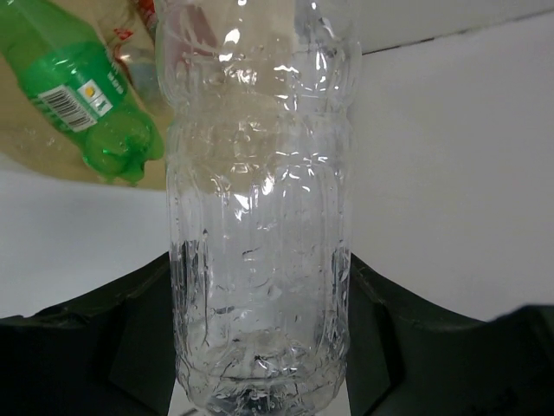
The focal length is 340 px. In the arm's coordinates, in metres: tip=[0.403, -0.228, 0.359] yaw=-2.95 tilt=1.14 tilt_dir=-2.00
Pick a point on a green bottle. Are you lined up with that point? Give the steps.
Green bottle: at (67, 75)
Going straight down, the gripper lands at: (22, 214)
Gap right in the image ≈ -0.030 m (as if seen from straight overhead; perspective puts the point's pixel right of the landing spot)
Gap up in the image ≈ 0.092 m
Image right, in the arm's axes = (cos(yaw), sin(yaw)) = (cos(-2.95), sin(-2.95)) = (-0.982, -0.190)
Image up, in the arm's axes = (-sin(yaw), cos(yaw)) = (0.190, -0.982)
Move = gap right * image right + gap up * image up = -0.030 * (-0.982, -0.190) + 0.092 * (0.190, -0.982) = (0.047, -0.085) m
Target = tip + move = (0.403, -0.228) + (0.047, -0.085) = (0.450, -0.313) m
Length of the move = sqrt(0.047^2 + (-0.085)^2) = 0.097 m
Lined up (within 0.02 m)? 0.097 >= 0.02, so no
